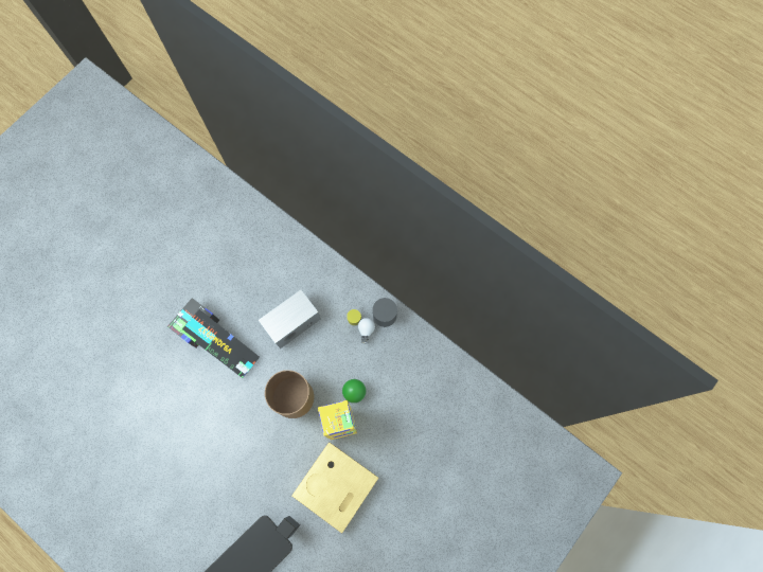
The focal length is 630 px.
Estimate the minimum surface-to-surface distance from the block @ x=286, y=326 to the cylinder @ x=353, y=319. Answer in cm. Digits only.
5.0
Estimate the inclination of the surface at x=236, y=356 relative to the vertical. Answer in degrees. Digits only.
63
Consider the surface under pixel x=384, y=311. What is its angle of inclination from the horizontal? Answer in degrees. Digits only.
0
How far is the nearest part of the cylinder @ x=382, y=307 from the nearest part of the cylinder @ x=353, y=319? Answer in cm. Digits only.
2.2
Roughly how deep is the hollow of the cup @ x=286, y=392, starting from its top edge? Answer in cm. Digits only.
7.9
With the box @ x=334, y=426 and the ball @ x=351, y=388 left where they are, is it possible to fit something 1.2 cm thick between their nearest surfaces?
no
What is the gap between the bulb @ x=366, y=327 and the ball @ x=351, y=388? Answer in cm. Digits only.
6.8
